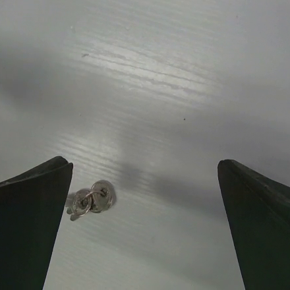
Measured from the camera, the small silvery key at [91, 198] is 20.4 centimeters away.
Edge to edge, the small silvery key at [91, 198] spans 2.1 centimeters.
